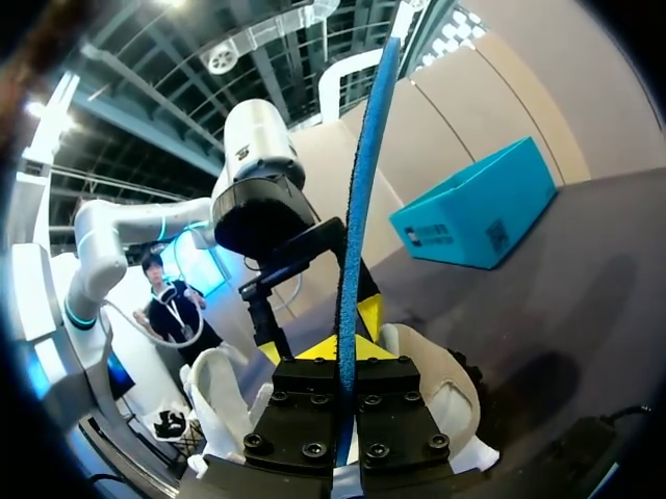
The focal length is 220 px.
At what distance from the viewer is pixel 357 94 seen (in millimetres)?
5023

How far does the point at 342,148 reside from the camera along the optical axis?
1.72 m

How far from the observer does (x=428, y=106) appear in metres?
1.50

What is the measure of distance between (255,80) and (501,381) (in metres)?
5.29

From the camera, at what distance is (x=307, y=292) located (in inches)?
69.76

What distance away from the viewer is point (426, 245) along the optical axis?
1.603 ft

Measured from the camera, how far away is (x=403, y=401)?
0.06 meters

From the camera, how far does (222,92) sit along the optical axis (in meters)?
2.94

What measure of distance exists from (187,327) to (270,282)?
157.4 centimetres

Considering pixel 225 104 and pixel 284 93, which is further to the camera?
pixel 284 93

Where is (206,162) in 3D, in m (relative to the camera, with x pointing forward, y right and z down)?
(4.323, -3.554, -2.352)

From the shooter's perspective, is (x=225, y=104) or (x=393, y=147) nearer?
(x=393, y=147)

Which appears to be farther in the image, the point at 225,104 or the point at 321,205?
the point at 225,104

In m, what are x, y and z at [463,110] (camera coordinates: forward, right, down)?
(1.384, 0.999, -1.252)

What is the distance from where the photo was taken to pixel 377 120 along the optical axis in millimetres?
73

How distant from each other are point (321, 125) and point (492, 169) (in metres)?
1.78

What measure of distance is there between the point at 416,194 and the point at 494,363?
1.82 m

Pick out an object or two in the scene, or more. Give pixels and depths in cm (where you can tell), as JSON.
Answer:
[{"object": "shoe", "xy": [441, 399]}, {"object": "insole", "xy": [363, 188], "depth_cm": 7.6}]
